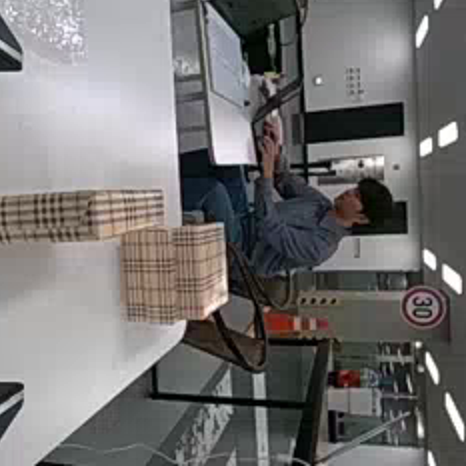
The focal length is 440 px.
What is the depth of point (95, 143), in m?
0.452
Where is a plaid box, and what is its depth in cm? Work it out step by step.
Pixel: (81, 215)
Opposite edges: (60, 193), (62, 241)
Apparent size = √((62 − 60)² + (241 − 193)²) = 48 px
Actual size ≈ 2.9 cm
Distance = focal length × actual size / apparent size = 440 × 2.9 / 48 = 26.6 cm
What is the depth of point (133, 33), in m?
0.543
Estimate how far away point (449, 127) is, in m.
6.079
